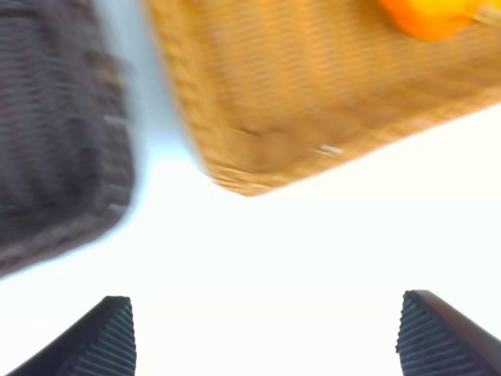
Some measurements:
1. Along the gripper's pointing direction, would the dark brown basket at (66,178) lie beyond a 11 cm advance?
yes
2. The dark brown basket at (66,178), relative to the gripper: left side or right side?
left
